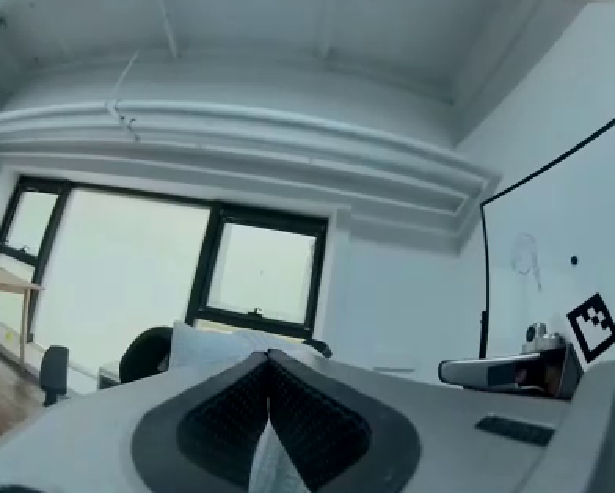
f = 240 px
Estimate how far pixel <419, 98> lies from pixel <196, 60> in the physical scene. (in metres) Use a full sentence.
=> Going straight from pixel <196, 60> to pixel <419, 98> covers 2.109 m.
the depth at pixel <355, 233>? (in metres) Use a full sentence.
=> The camera is separated from pixel <355, 233> by 1.667 m.
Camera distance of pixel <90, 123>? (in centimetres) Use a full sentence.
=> From where the picture was taken, pixel <90, 123> is about 112.4 cm away.
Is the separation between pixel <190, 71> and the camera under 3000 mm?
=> Yep
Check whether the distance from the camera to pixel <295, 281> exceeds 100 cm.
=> Yep
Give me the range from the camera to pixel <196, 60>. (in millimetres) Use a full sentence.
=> Pixel <196, 60> has a depth from the camera of 1679 mm.
